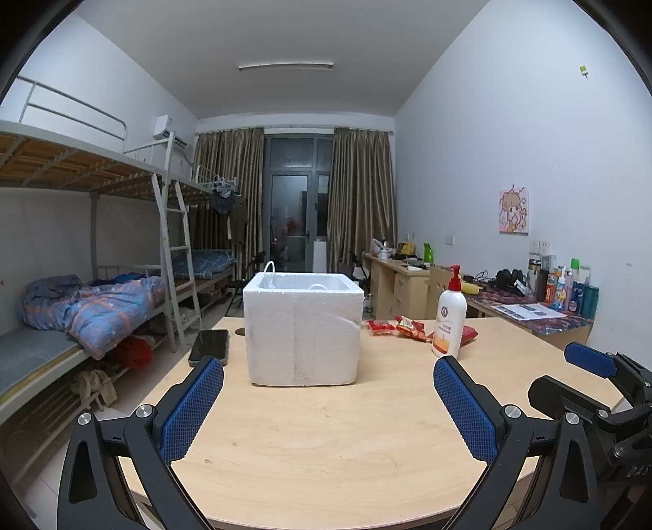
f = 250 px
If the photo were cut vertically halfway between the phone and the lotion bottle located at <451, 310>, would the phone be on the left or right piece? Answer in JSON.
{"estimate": "left"}

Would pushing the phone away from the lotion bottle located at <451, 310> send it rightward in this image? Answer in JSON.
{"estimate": "no"}

